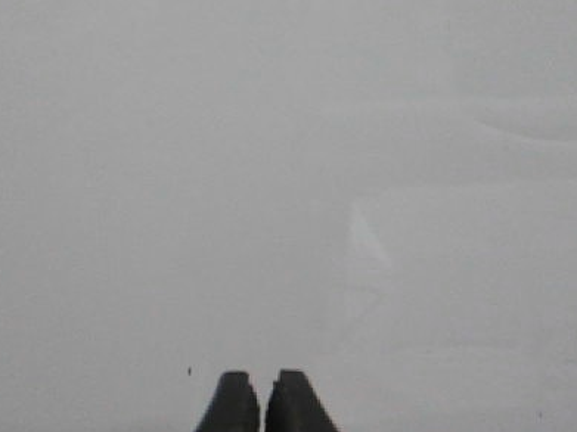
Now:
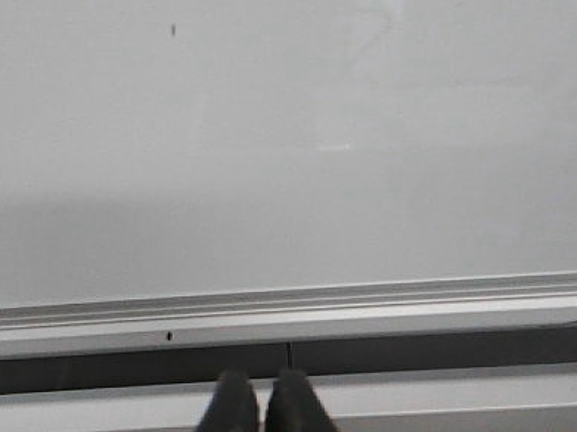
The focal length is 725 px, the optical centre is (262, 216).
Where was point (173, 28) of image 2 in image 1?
[181, 370]
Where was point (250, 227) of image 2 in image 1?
out of view
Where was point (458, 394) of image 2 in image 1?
out of view
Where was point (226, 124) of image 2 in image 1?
out of view
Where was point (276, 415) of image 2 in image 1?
on the gripper
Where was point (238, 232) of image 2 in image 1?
out of view
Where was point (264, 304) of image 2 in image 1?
out of view
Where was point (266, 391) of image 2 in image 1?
on the gripper
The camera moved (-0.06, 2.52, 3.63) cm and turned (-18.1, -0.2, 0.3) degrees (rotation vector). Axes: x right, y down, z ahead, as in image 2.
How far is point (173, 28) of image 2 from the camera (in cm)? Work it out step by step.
Same point in image 1: (181, 370)
Lens distortion: small
Corrected for the turn = (181, 370) rotated by (18.1, 0.2, -0.3) degrees = (185, 139)
Disparity in y = 139 - 28 = 111 px
Pixels from centre = 139 - 216 = -77 px
Depth = (focal length · move down - pixels from centre · move ahead) / disparity = (725 · 2.52 - (-77) · 3.63) / 111 = (1827 - (-279.51)) / 111 = 2106.51 / 111 = 19.0 cm
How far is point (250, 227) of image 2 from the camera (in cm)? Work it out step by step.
Same point in image 1: out of view, so can't triangulate
Depth ≈ 23.0 cm
